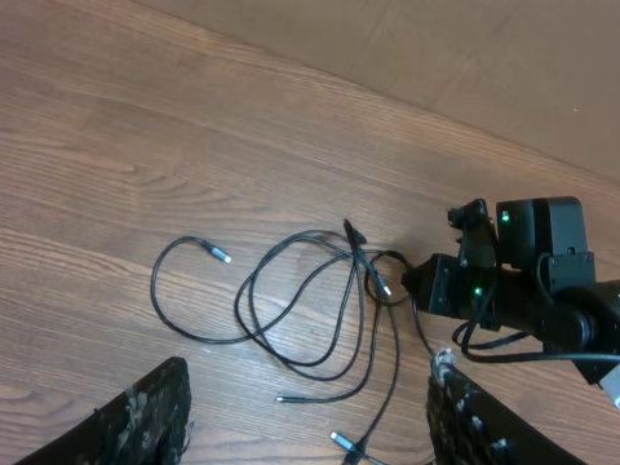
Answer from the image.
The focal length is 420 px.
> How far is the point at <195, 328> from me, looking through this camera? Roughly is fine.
Around 51 centimeters.
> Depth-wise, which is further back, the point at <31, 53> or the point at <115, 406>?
The point at <31, 53> is further away.
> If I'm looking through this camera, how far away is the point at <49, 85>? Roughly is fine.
Around 56 centimeters.
